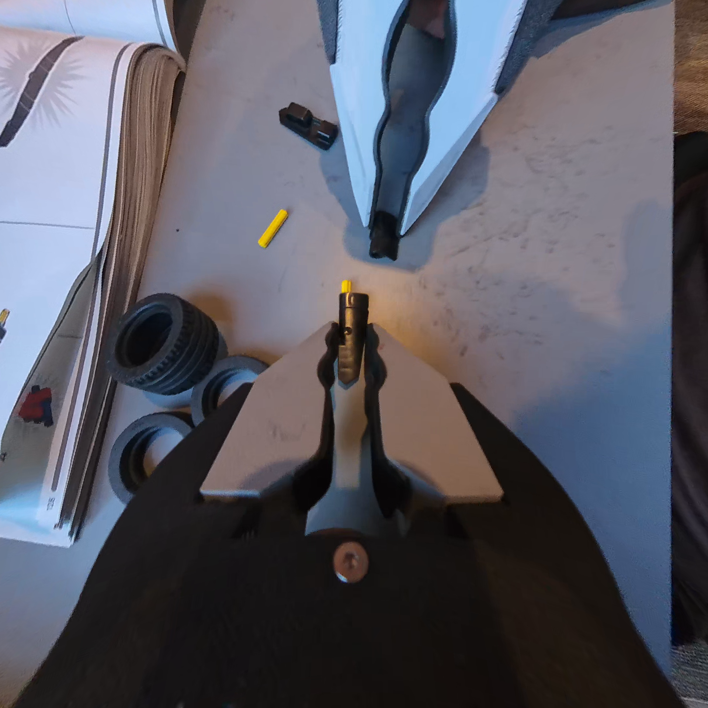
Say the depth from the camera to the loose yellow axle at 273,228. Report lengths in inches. Roughly 6.3 inches.
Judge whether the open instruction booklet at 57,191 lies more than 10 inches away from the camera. No.
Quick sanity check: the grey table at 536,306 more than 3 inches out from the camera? Yes.
